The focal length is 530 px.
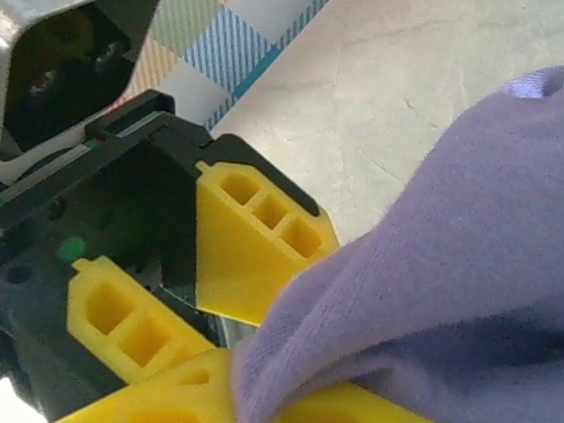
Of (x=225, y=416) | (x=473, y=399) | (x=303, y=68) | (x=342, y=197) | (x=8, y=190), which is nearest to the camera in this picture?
(x=225, y=416)

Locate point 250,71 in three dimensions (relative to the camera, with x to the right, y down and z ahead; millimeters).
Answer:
(-43, -187, 700)

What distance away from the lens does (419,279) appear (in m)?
0.074

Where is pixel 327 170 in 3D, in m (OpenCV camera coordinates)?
(0.040, -0.037, 0.479)

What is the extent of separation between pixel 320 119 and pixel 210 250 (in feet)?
1.219

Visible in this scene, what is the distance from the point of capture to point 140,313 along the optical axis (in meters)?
0.118

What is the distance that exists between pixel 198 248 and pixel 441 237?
105 millimetres

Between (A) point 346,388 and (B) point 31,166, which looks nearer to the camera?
(A) point 346,388

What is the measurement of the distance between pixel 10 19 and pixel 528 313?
0.336 feet

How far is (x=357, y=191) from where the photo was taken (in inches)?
17.34

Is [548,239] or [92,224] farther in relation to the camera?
[92,224]

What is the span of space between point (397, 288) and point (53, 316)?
0.251 feet

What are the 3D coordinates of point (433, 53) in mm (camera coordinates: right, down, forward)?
(124, -131, 445)

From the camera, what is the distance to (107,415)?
0.069 m

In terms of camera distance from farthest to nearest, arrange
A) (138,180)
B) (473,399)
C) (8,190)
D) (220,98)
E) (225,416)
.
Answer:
(220,98), (138,180), (8,190), (473,399), (225,416)

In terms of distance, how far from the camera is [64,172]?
5.59 inches

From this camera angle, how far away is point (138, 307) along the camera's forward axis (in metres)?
0.119

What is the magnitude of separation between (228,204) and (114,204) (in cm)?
3.4

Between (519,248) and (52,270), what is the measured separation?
0.317 ft

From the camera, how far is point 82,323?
0.113 m

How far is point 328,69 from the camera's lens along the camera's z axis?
0.547 m

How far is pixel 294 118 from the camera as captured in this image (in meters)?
0.552
